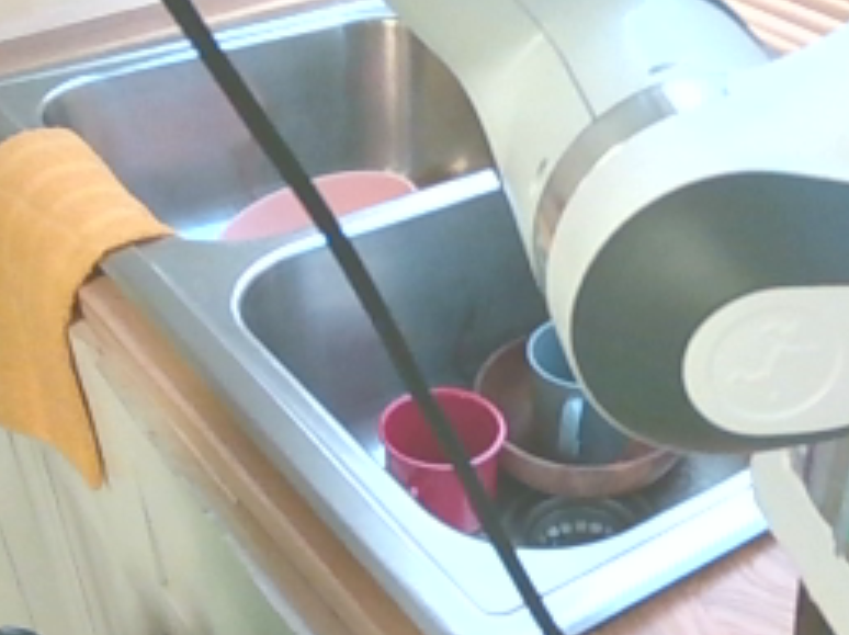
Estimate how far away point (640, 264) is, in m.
0.31
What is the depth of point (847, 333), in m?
0.32
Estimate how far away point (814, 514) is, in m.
0.48
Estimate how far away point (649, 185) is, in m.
0.31
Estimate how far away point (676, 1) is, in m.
0.39
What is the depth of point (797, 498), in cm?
49.8
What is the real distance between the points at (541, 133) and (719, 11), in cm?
8.0
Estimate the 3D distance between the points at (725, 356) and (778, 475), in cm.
20.8
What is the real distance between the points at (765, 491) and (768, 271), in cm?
24.1
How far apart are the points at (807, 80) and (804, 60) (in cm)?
0.9
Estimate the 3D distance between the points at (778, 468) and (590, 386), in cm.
19.8
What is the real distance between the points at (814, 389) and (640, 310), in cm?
5.0
